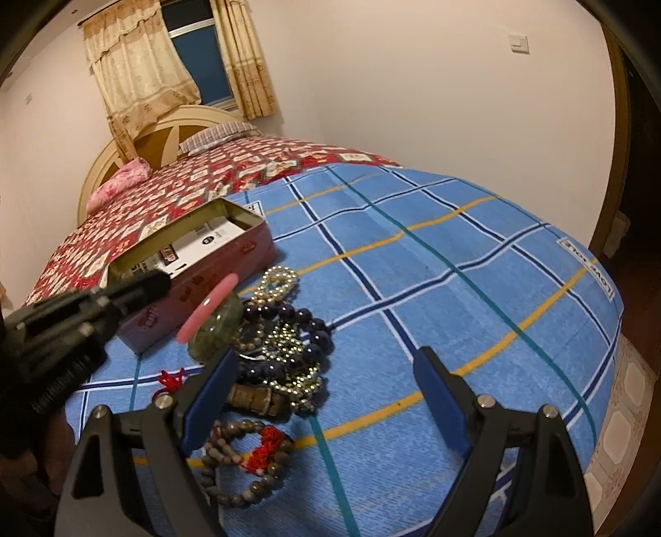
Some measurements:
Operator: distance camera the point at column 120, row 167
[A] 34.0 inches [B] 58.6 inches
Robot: B
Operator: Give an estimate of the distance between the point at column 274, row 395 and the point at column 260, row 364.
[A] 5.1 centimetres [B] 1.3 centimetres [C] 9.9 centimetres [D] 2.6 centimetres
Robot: D
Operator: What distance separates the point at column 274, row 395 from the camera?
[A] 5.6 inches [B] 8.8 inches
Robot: A
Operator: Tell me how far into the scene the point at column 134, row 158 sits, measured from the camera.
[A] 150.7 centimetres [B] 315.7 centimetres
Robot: A
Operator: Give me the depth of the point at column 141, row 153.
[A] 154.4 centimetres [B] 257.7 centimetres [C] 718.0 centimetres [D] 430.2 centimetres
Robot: A
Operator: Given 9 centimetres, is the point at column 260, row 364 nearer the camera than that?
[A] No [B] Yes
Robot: A
